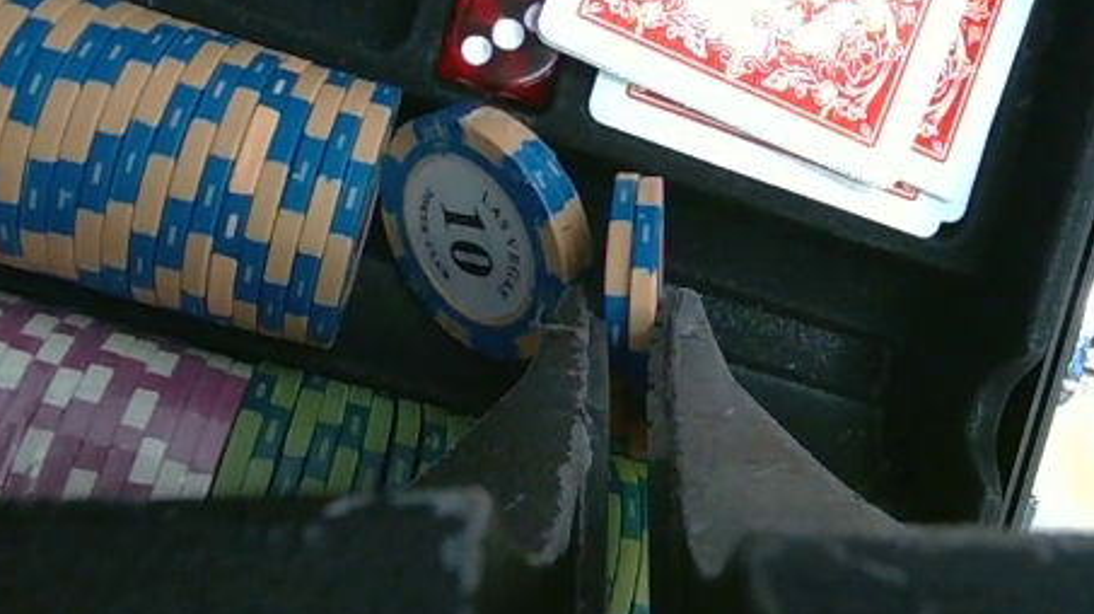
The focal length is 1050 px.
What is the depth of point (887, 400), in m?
0.187
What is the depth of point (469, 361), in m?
0.161
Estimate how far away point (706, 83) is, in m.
0.163
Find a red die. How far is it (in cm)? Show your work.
Position in the image: (498, 59)
Opposite edges: (450, 25), (547, 46)
Size in the image = √((547 − 450)² + (46 − 25)²) = 99 px
Actual size ≈ 1.5 cm
Distance from the camera = focal length × actual size / size in the image = 1050 × 1.5 / 99 = 15.9 cm
